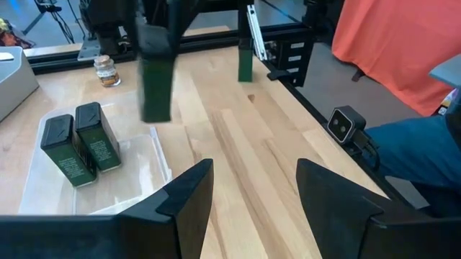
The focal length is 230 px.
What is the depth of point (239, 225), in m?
0.282
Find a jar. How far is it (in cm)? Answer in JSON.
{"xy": [106, 72], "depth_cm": 50.1}
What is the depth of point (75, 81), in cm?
53.7
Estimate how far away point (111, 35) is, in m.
0.581
